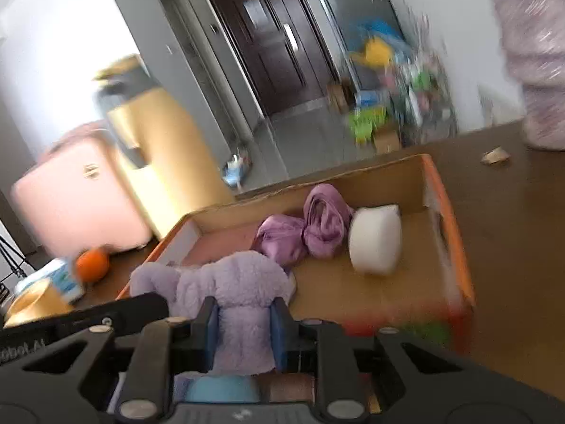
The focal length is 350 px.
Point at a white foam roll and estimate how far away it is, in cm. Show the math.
Position in the image: (376, 238)
Edge pixels: (375, 207), (375, 274)
Size in the image = 274 - 207 = 67 px
Actual size: about 6.3 cm
Distance = focal length * actual size / size in the image = 350 * 6.3 / 67 = 32.9 cm
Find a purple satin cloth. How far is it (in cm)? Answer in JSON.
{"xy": [305, 231], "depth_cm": 39.7}
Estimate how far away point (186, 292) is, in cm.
16.7
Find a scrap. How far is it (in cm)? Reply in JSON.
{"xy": [495, 156], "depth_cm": 39.3}
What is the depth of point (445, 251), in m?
0.285
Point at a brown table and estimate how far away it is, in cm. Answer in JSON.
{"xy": [538, 284], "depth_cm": 22.0}
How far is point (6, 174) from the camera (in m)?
3.650
